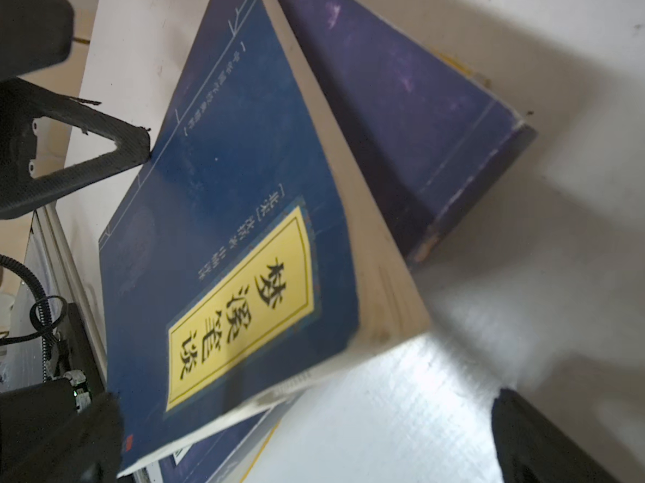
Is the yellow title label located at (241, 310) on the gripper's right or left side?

In the photo, the yellow title label located at (241, 310) is found to the left of the gripper.

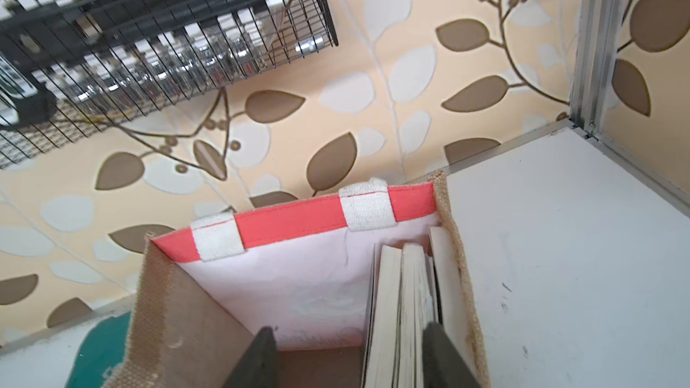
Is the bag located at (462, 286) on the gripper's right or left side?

In the photo, the bag located at (462, 286) is found to the right of the gripper.

